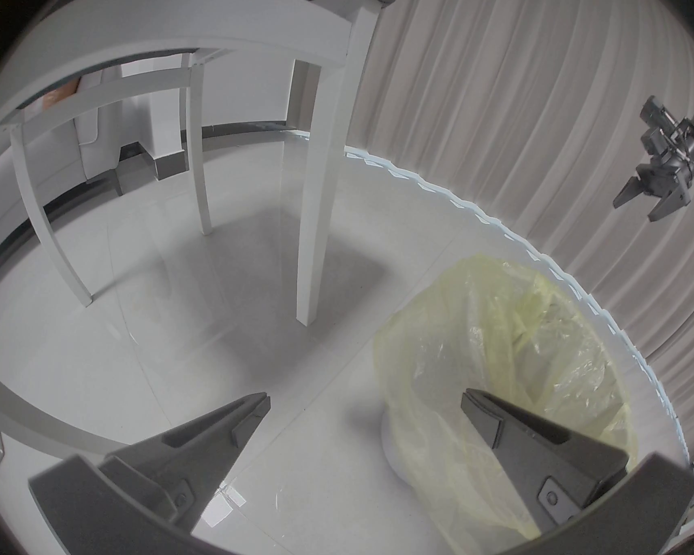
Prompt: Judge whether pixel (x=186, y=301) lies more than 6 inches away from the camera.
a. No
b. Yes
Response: b.

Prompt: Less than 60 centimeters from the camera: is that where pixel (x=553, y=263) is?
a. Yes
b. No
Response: b.

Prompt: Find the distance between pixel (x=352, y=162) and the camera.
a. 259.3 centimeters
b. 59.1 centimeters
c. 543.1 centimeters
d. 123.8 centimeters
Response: d.

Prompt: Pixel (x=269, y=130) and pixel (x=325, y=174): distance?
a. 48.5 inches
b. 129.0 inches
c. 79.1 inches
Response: c.

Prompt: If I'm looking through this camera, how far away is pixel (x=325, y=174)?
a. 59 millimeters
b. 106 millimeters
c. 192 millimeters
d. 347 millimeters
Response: c.

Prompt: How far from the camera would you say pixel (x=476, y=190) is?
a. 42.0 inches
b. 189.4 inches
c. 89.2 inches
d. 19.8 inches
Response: a.

